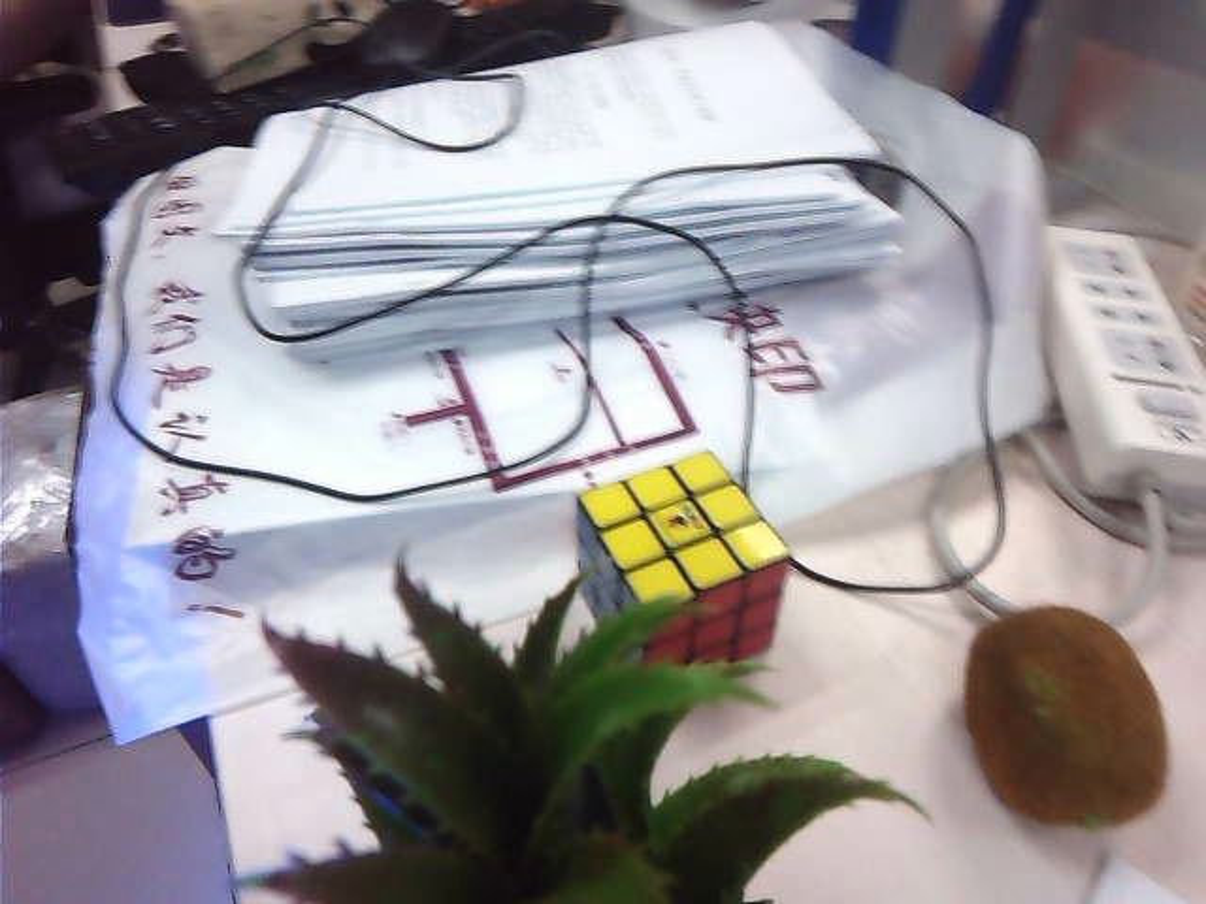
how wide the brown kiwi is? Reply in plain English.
Measured across, the brown kiwi comes to 5.8 cm.
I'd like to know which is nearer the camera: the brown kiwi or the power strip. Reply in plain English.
Of the two, the brown kiwi and the power strip, the one nearest the camera is the brown kiwi.
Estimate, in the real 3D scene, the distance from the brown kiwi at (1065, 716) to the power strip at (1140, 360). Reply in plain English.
Between the brown kiwi and the power strip, the distance is 20.4 cm.
